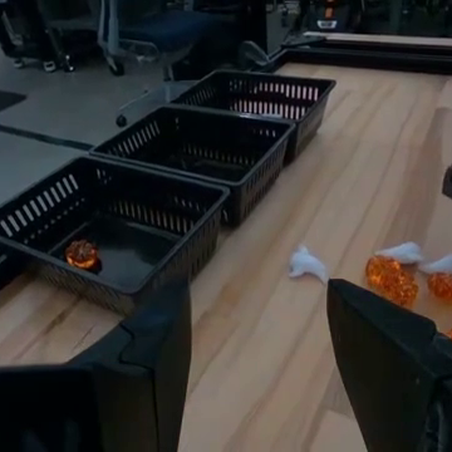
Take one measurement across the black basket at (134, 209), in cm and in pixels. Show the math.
Actual size ≈ 15.7 cm
Edges: (0, 206), (207, 259)
Apparent size = sqrt((207 - 0)^2 + (259 - 206)^2) = 214 px
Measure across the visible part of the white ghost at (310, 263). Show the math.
Actual size ≈ 2.4 cm
Edges: (290, 260), (324, 266)
Apparent size = sqrt((324 - 290)^2 + (266 - 260)^2) = 35 px
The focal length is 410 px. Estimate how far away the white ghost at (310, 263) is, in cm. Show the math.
Depth = focal length * actual size / apparent size = 410 * 2.4 / 35 = 28.1 cm
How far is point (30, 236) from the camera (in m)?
0.318
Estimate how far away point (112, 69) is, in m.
3.396
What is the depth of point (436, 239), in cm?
30.6
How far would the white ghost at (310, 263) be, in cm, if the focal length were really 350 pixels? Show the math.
Depth = focal length * actual size / apparent size = 350 * 2.4 / 35 = 24.0 cm
